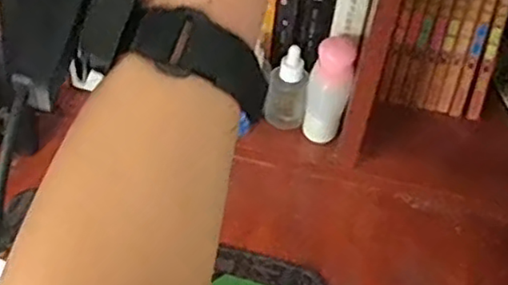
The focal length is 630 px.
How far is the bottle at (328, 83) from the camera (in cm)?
60.3
